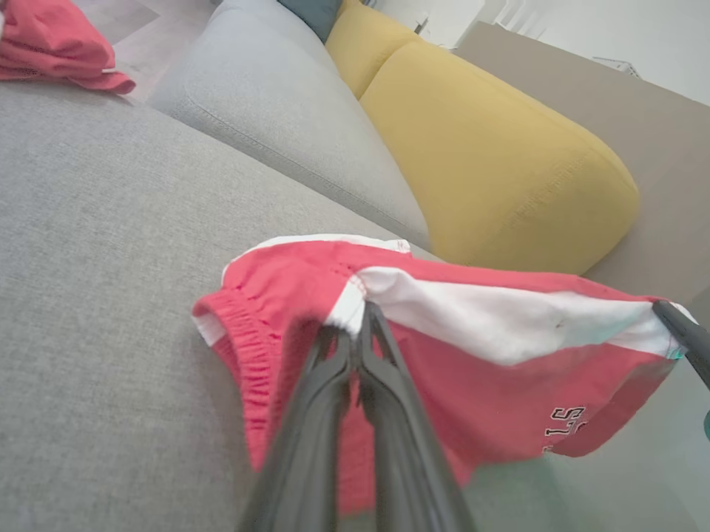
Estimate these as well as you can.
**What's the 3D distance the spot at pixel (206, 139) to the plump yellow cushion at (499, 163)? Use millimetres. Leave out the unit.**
605

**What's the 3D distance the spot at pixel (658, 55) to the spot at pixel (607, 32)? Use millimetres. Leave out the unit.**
285

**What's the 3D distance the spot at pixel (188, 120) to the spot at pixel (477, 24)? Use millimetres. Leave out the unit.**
1656

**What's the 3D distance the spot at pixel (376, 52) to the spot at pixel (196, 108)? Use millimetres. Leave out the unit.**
1322

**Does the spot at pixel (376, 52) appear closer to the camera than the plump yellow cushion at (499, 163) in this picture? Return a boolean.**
false

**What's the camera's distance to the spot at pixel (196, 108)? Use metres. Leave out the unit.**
0.53

